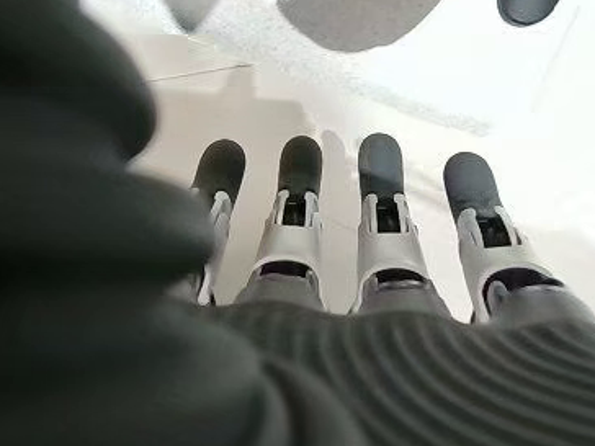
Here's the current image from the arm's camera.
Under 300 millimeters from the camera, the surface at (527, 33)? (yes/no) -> No.
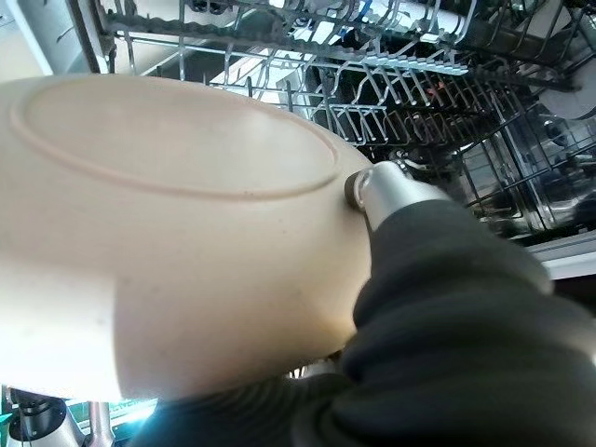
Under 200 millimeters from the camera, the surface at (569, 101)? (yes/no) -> No.
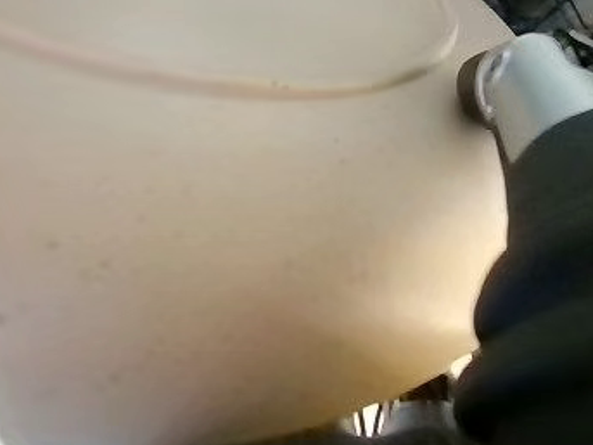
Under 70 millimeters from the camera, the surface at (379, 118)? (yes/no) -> No.
